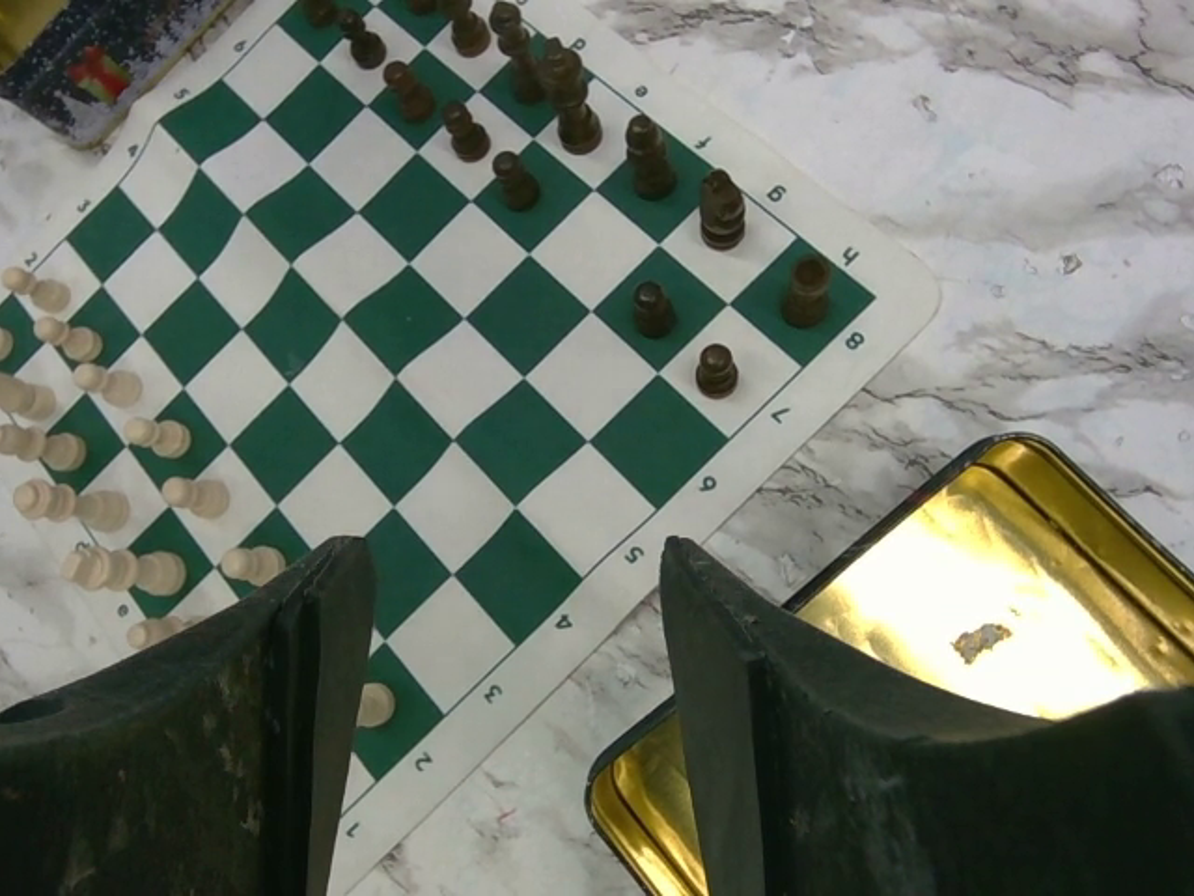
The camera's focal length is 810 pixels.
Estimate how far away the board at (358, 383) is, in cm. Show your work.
Real span ≈ 33.2 cm
Endpoints: (106, 632), (669, 78)
Span in the image = √((669 - 106)² + (632 - 78)²) = 790 px
Distance = focal length × real span / span in the image = 810 × 33.2 / 790 = 34.0 cm
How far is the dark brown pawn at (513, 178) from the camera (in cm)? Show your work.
Real span ≈ 2.6 cm
Endpoints: (500, 152), (529, 208)
Span in the image = √((529 - 500)² + (208 - 152)²) = 63 px
Distance = focal length × real span / span in the image = 810 × 2.6 / 63 = 33.4 cm
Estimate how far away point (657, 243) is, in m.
0.318
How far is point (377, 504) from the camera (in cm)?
32.4
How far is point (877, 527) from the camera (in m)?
0.238
